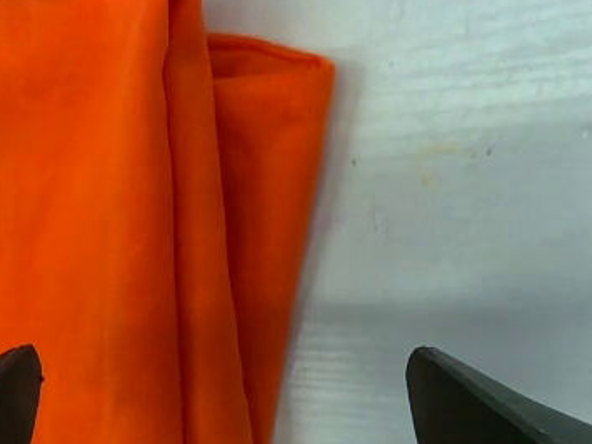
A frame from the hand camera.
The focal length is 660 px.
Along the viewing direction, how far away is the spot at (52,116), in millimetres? 183 mm
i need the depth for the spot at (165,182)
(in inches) 6.5 in
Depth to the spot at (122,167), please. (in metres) 0.163 m
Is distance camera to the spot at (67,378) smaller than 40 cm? yes
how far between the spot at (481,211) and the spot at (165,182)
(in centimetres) 8.3 cm
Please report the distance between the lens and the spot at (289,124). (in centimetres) 17.9 cm
